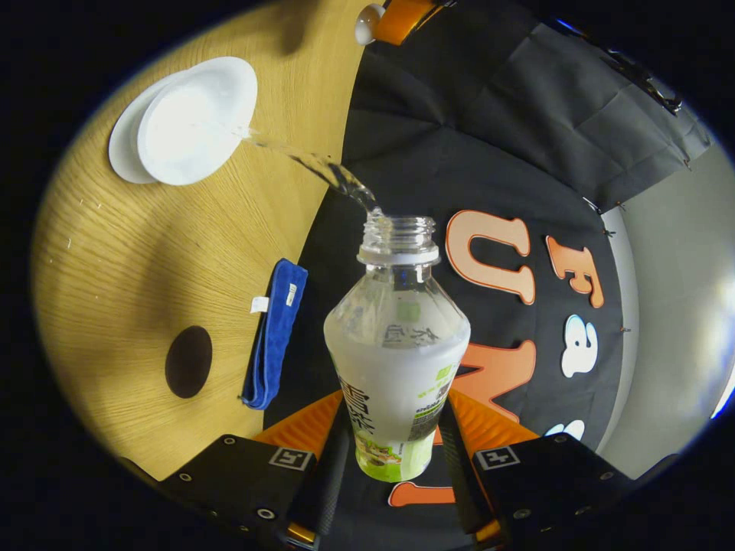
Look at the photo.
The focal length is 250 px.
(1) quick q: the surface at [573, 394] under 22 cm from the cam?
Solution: No.
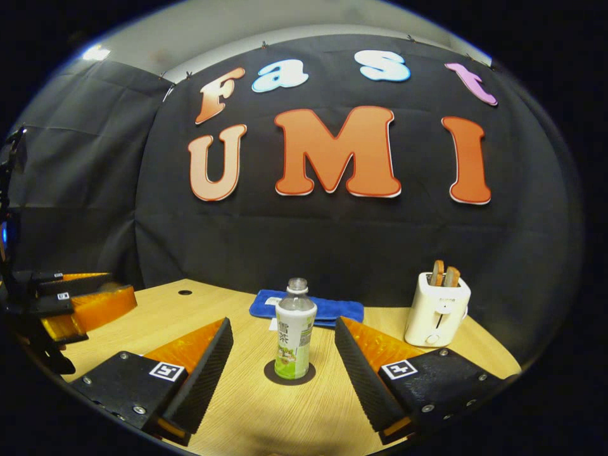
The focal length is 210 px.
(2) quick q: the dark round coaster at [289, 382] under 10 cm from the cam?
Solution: No.
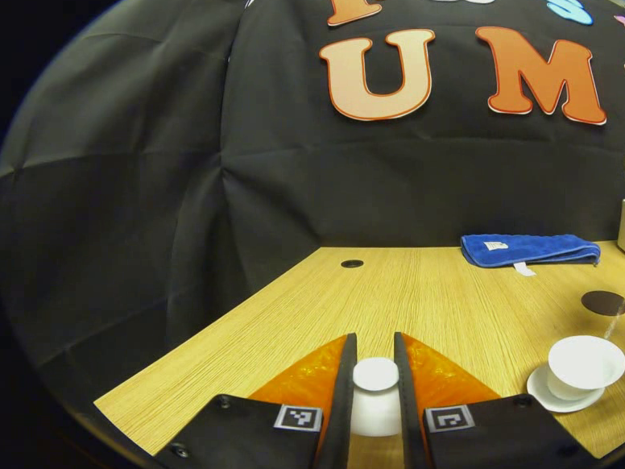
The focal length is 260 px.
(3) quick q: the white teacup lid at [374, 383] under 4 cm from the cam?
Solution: No.
